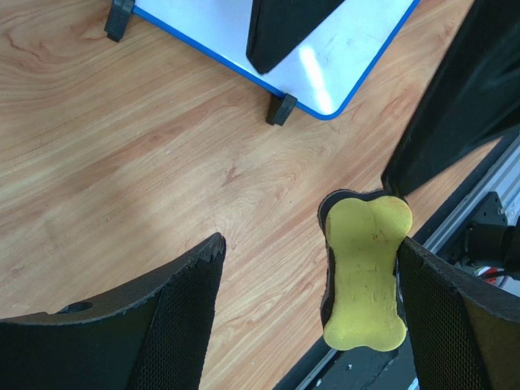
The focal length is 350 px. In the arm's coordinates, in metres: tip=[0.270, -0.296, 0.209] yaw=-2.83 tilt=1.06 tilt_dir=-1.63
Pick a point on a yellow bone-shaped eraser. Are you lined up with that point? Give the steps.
Yellow bone-shaped eraser: pixel (366, 280)
Spot straight below the gripper: (310, 243)
Gap right in the picture: about 0.019 m
Gap up in the picture: about -0.016 m
Picture right, in the arm's axes = (cos(yaw), sin(yaw)) = (cos(-2.83), sin(-2.83)) = (-0.952, -0.307)
Picture up, in the arm's axes = (-sin(yaw), cos(yaw)) = (0.307, -0.952)
Move = gap right * picture right + gap up * picture up = 0.019 * (-0.952, -0.307) + (-0.016) * (0.307, -0.952) = (-0.023, 0.009) m
Target = tip + move = (0.270, -0.296) + (-0.023, 0.009) = (0.247, -0.287) m
Length of the move = sqrt((-0.023)^2 + 0.009^2) = 0.025 m
Lined up (within 0.02 m)? 0.025 >= 0.02, so no
